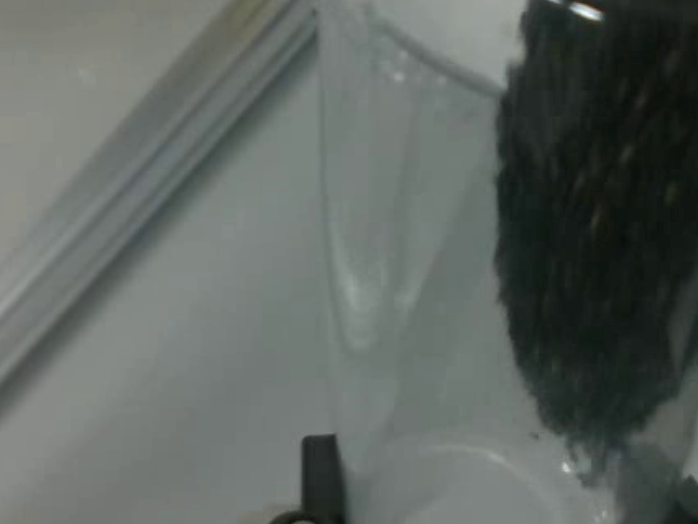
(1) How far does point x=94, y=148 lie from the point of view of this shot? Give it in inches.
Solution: 39.3
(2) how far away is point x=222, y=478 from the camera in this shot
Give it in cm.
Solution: 78.5
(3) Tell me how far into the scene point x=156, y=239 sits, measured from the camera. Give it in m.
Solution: 0.950
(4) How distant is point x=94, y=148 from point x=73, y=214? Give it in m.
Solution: 0.076
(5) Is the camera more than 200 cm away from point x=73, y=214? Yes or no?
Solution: no
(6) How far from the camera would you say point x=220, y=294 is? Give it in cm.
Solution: 88.1
